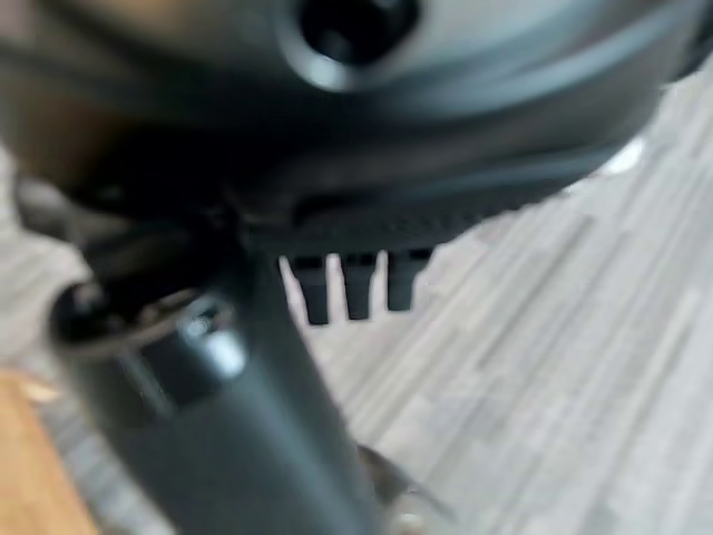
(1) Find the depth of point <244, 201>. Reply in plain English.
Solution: Approximately 60 mm.
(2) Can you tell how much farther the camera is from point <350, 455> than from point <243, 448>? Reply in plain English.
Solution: Point <350, 455> sits 35 mm further back.
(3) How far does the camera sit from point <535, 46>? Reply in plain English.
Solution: Approximately 44 mm.
